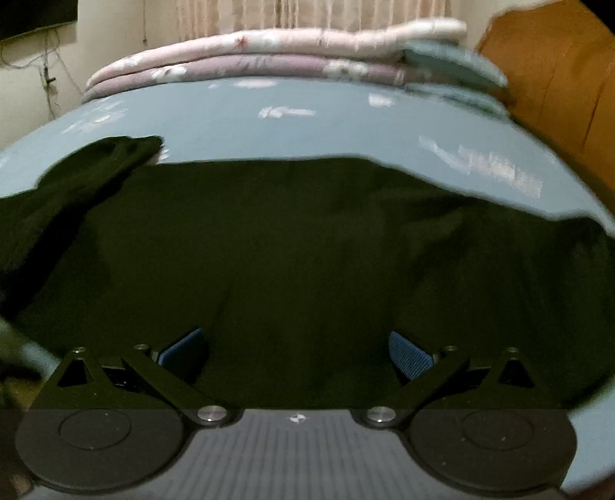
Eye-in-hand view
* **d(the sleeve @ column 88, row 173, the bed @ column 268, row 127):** 29 cm
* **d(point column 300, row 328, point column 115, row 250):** 16 cm
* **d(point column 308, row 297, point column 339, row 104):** 54 cm
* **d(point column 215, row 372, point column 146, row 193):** 21 cm
